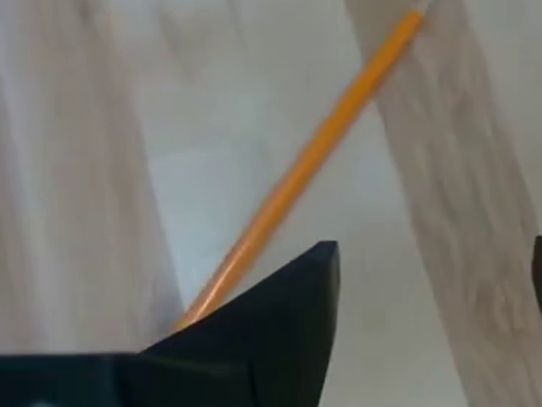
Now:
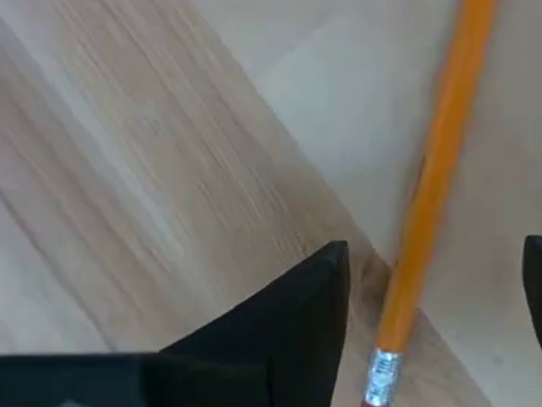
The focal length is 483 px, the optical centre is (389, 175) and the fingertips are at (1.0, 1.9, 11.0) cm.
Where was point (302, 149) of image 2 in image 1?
[162, 219]
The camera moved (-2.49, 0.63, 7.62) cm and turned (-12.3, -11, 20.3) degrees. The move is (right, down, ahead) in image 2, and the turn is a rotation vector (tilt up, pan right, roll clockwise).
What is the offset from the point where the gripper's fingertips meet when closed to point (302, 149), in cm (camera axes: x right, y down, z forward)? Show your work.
Same point in image 1: (162, 219)
Lens distortion: small, but the shift is too small to rely on once the turn is undone
Depth by eye ≈ 12.5 cm
Right of the camera = (x − centre x) × depth / focal length = (302 − 389) × 12.5 / 483 = -2.3 cm
Down from the camera = (y − centre y) × depth / focal length = (149 − 175) × 12.5 / 483 = -0.7 cm
From the fingertips = (right, down, depth) − fingertips = (-2.3, -0.7, 12.5) − (1.0, 1.9, 11.0) = (-3.3, -2.6, 1.5) cm
Between the fingers? no
